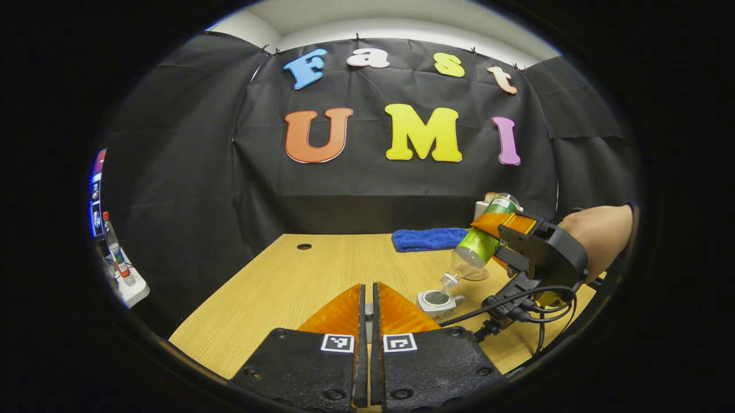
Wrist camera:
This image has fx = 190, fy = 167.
estimated 3D distance, the surface at (382, 155) to the surface at (338, 136):
0.202 m.
the teapot at pixel (439, 301) range from camera:
0.232 m.
the surface at (256, 131) camera depth:
0.641 m.
the surface at (382, 155) or the folded blue cloth at pixel (429, 238) in front:
The folded blue cloth at pixel (429, 238).
point-to-point distance the teapot at pixel (439, 301)–the folded blue cloth at pixel (429, 238):
0.366 m.
3D distance between the surface at (270, 277) and the surface at (256, 131):
0.696 m.
